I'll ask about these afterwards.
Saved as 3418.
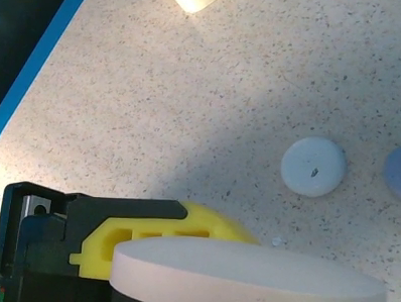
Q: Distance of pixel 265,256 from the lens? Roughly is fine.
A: Approximately 9 centimetres.
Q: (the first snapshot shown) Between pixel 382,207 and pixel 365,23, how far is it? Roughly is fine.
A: About 17 centimetres.
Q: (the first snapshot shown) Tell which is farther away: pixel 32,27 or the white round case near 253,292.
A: It's pixel 32,27.
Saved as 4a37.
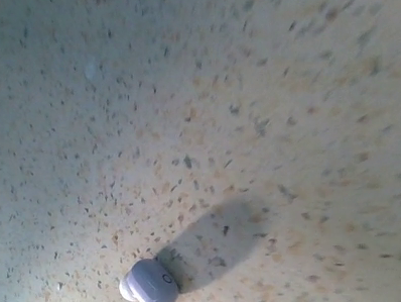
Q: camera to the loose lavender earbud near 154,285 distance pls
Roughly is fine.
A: Its depth is about 14 centimetres.
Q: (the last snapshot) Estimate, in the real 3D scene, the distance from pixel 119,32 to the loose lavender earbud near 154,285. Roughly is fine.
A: Approximately 11 centimetres.
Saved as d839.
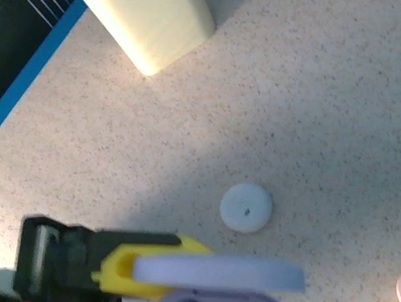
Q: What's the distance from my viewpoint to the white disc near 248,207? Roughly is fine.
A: About 37 centimetres from the camera.
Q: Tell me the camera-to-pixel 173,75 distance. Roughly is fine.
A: The depth is 53 centimetres.
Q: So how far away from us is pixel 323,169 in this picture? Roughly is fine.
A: About 39 centimetres.
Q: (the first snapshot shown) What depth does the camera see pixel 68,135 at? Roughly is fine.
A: It's 50 centimetres away.
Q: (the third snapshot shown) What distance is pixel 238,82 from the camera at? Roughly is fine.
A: It's about 48 centimetres away.
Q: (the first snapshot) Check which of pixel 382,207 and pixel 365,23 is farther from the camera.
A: Pixel 365,23.
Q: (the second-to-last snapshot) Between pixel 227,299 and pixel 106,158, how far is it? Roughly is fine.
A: Just about 8 centimetres.
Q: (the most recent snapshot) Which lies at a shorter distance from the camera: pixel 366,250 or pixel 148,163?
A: The closer one is pixel 366,250.
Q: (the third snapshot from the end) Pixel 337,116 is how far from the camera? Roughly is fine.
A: It's 35 centimetres away.
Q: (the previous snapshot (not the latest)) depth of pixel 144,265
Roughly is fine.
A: 15 centimetres from the camera.
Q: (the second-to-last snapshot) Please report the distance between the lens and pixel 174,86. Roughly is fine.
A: Approximately 16 centimetres.
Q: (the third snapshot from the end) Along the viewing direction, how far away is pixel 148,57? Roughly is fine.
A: I'd say 49 centimetres.
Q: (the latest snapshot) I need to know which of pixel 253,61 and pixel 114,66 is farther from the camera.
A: I think pixel 114,66.
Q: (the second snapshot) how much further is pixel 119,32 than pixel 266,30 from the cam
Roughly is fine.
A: About 4 centimetres further away.
